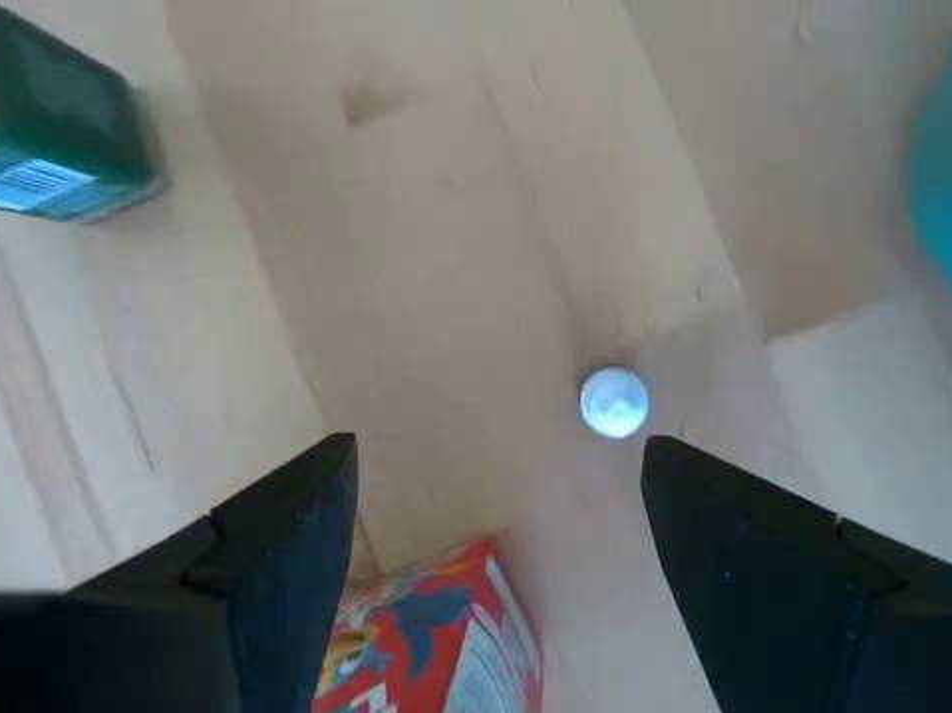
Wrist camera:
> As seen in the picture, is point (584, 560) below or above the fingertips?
Point (584, 560) appears below the fingertips in the picture.
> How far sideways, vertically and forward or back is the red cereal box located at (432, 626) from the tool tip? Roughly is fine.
Move the gripper 14 mm to the left, 60 mm down and 26 mm forward.
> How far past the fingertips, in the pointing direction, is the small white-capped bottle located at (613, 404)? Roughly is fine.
That'd be 57 mm.
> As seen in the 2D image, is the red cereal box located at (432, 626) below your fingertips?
Yes.
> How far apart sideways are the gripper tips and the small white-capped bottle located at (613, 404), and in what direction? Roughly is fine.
Best guess: 33 mm to the right.
